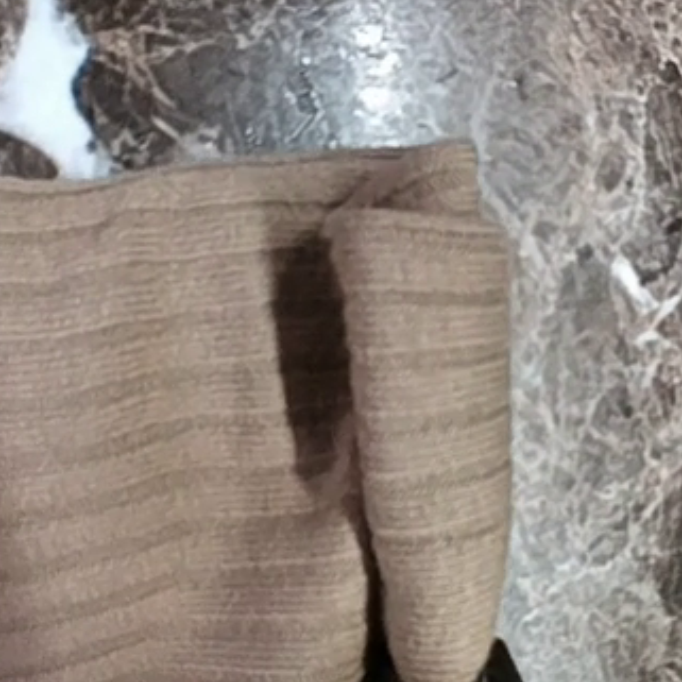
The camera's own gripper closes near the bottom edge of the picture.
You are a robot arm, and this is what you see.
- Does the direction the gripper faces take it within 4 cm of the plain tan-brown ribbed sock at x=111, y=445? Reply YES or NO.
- NO.
